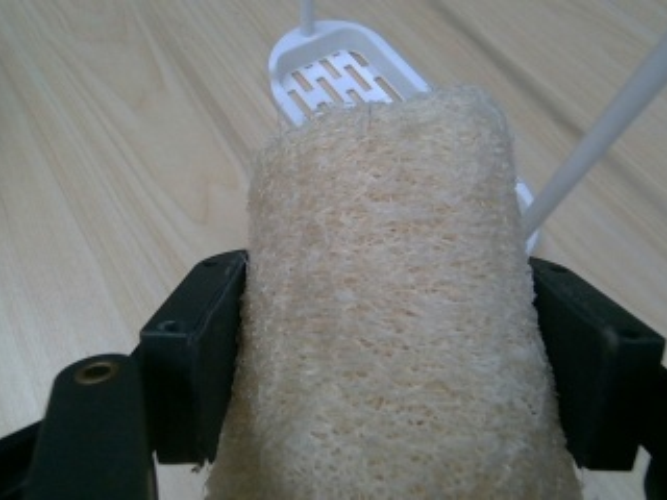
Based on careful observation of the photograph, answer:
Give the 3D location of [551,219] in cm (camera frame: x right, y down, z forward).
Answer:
(10.4, -1.4, 21.6)

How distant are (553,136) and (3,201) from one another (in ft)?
0.903

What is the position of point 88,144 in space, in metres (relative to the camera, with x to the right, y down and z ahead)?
(-0.123, -0.053, 0.226)

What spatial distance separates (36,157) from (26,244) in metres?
0.049

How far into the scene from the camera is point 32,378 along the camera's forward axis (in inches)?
6.92

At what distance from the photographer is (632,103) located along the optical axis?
0.110m

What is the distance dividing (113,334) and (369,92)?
174 mm

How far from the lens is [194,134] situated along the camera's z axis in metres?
0.231

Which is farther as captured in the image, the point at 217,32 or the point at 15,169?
the point at 217,32

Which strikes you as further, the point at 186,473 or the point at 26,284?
the point at 26,284

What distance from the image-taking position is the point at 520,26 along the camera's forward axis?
276 mm

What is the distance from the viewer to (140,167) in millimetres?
221

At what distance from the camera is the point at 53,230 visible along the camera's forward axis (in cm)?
20.5

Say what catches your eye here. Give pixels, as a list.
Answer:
- loofah sponge (392, 313)

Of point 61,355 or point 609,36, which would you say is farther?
point 609,36

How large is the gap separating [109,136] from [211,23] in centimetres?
9.6

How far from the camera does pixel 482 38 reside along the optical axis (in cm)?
27.0

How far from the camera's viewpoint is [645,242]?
21.2 cm
